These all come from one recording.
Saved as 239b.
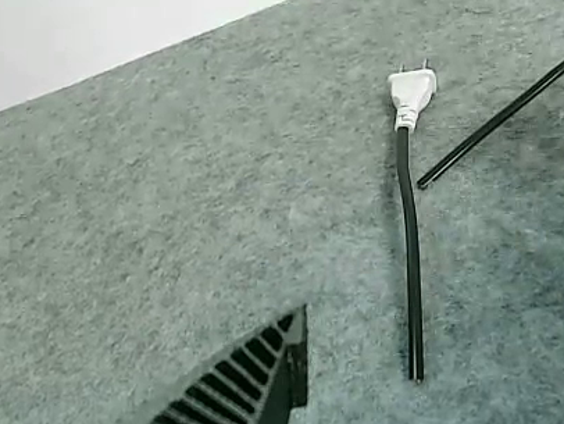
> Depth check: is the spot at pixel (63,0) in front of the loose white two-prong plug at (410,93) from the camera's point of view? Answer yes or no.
No
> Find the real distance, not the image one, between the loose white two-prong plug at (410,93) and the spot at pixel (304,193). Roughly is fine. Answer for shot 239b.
Roughly 72 millimetres
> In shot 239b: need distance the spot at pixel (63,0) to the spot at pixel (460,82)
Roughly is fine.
Roughly 260 millimetres
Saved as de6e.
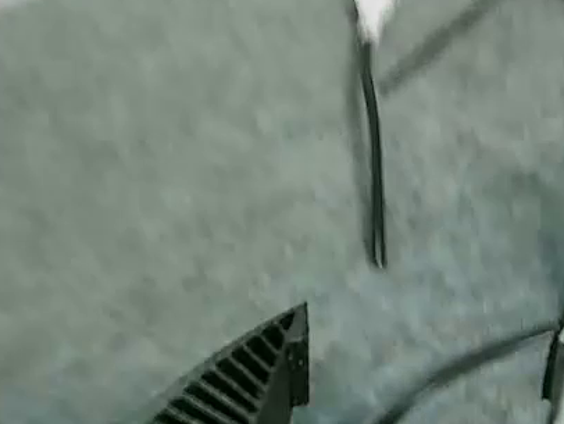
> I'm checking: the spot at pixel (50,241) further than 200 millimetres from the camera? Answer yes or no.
Yes
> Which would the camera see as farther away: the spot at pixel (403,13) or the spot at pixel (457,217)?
The spot at pixel (403,13)
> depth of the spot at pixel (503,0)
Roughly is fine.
Roughly 301 millimetres
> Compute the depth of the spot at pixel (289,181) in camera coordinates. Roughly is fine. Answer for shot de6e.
Roughly 277 millimetres
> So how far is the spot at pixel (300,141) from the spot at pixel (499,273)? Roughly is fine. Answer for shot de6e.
Roughly 111 millimetres
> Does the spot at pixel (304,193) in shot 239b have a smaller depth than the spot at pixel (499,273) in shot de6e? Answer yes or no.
No
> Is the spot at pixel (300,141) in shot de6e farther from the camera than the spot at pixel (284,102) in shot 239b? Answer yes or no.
No
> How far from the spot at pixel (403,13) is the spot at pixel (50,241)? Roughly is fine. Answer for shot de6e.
Roughly 204 millimetres
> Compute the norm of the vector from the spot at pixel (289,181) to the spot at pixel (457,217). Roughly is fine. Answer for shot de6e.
Roughly 76 millimetres
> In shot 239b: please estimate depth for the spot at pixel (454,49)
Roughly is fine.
Roughly 335 millimetres
